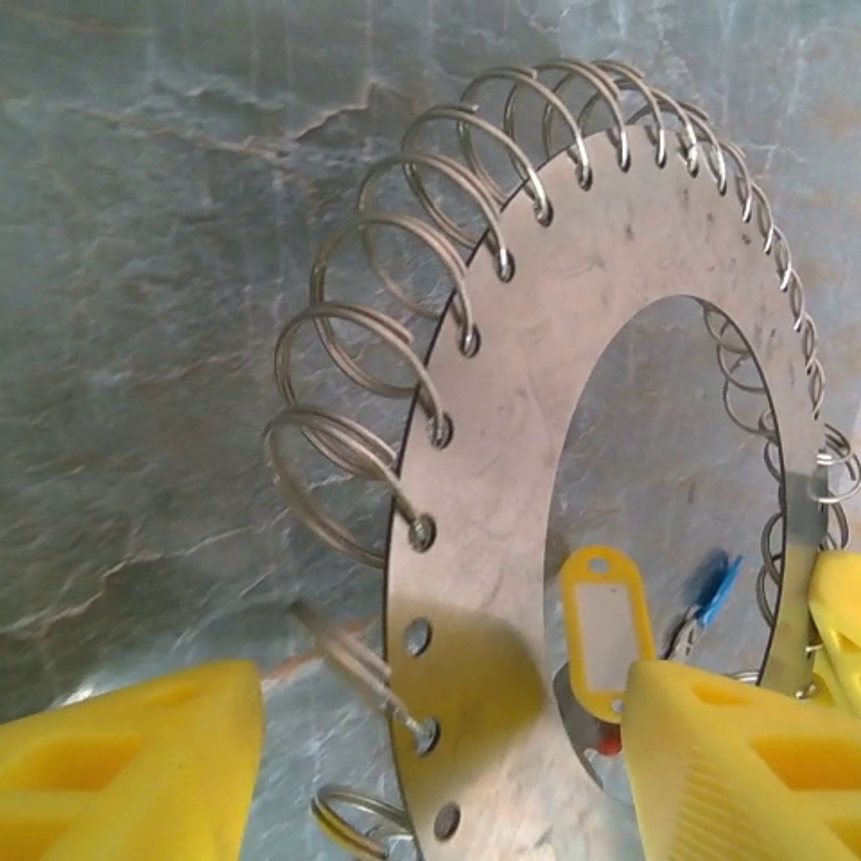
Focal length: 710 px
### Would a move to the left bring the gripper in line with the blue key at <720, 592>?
no

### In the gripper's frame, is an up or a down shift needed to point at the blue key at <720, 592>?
down

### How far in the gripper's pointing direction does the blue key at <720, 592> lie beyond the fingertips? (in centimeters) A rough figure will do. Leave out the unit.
19

